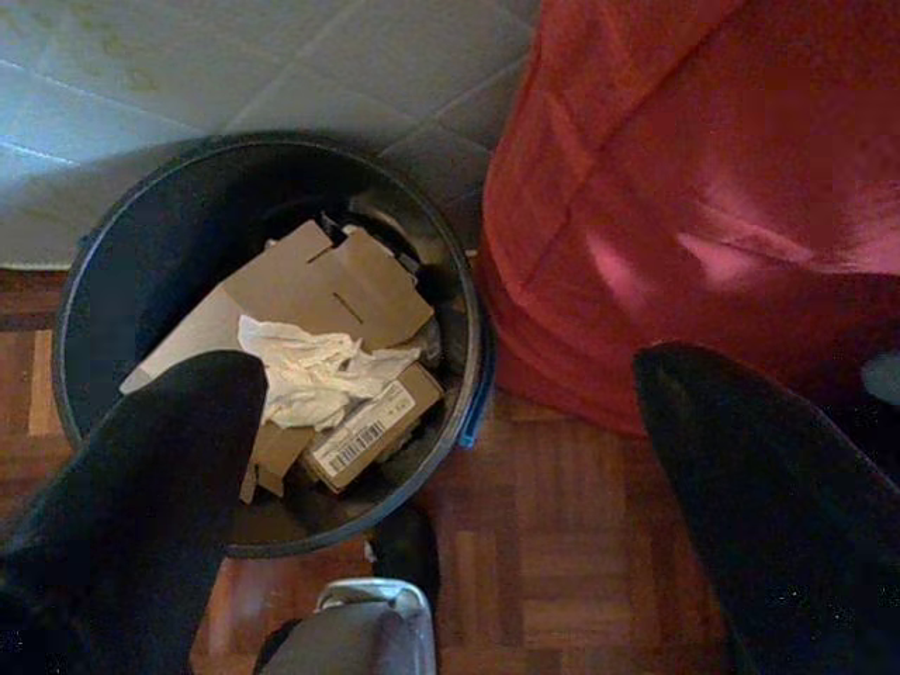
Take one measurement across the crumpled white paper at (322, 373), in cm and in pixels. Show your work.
Physical size ~ 8.0 cm
Edges: (313, 426), (330, 333)
Size in pixels = sqrt((330 - 313)**2 + (426 - 333)**2) = 95 px
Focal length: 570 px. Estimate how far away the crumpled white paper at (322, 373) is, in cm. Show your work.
Distance from the camera = focal length * physical size / size in pixels = 570 * 8.0 / 95 = 48.0 cm
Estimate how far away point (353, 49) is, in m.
0.32
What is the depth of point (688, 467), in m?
0.09
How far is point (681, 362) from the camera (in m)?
0.09
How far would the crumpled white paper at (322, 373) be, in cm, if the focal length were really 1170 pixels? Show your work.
Distance from the camera = focal length * physical size / size in pixels = 1170 * 8.0 / 95 = 98.5 cm
